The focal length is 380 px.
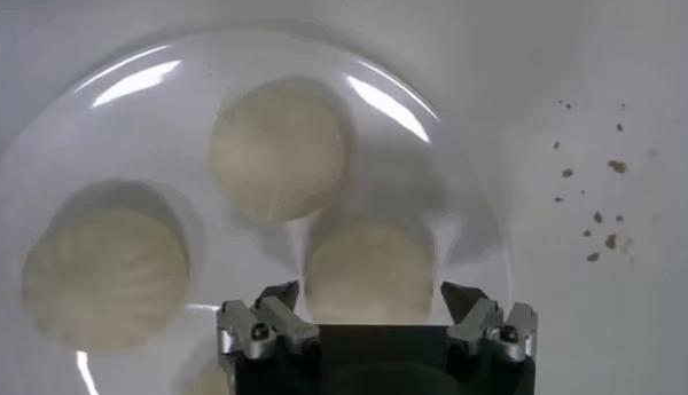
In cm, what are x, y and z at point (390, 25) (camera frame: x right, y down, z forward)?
(3.2, -12.0, 26.1)

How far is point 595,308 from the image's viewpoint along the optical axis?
268 mm

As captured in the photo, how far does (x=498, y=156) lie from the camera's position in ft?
0.870

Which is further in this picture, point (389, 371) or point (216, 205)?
point (216, 205)

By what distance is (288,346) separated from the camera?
0.493 ft

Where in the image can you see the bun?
(369, 271)

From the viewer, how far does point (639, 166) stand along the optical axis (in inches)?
10.84

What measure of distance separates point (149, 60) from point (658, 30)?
0.363 m

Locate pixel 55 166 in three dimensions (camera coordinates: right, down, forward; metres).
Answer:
(-0.166, -0.018, 0.219)

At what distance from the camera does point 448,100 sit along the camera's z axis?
26.3cm

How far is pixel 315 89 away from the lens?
0.235 meters

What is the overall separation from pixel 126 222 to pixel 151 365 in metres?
0.090

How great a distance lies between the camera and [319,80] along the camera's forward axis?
23.4 centimetres

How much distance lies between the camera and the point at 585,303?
0.876ft

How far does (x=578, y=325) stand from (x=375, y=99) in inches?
8.60

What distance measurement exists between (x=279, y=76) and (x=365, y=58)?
60mm

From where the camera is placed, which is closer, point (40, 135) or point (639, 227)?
point (40, 135)

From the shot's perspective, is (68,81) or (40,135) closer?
(40,135)
